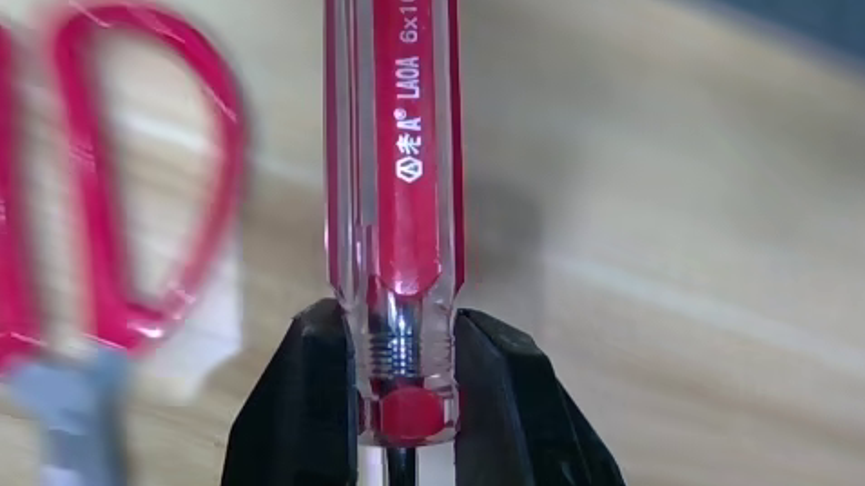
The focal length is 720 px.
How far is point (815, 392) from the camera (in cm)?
18.6
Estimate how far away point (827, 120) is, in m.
0.21
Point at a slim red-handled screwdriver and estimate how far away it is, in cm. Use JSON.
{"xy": [394, 182], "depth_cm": 11.7}
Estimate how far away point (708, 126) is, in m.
0.20
